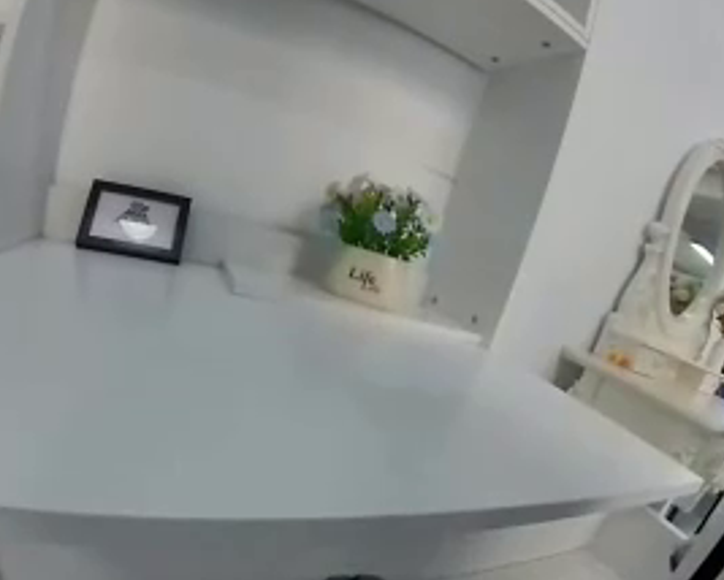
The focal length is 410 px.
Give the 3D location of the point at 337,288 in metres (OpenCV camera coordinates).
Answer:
(-0.036, -0.003, 0.604)

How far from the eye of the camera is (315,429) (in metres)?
0.22

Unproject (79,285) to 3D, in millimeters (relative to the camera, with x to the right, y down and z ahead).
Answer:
(-275, -14, 359)

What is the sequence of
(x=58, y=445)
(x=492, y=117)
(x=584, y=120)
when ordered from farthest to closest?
1. (x=584, y=120)
2. (x=492, y=117)
3. (x=58, y=445)

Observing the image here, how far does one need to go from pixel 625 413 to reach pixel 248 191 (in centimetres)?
99.9

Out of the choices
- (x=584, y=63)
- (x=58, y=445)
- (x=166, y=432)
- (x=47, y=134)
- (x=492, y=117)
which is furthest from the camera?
(x=492, y=117)

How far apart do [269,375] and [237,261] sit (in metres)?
0.45

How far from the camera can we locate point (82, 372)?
0.20 meters

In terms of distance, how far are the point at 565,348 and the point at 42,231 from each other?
1245 mm

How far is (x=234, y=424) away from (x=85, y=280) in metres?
0.30

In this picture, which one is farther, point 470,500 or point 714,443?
point 714,443

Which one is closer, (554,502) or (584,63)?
(554,502)

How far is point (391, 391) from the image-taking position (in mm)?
310

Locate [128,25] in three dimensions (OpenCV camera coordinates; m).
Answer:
(-0.348, -0.422, 0.551)

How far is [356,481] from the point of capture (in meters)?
0.17

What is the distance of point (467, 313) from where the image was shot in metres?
0.70

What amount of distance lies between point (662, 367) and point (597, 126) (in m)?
0.73

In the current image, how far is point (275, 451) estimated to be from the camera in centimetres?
18.2

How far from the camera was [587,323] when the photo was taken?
1128mm

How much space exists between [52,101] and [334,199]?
16.50 inches

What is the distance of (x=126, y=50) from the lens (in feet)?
1.83

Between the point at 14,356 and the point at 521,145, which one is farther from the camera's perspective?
the point at 521,145

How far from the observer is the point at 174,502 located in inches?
5.02
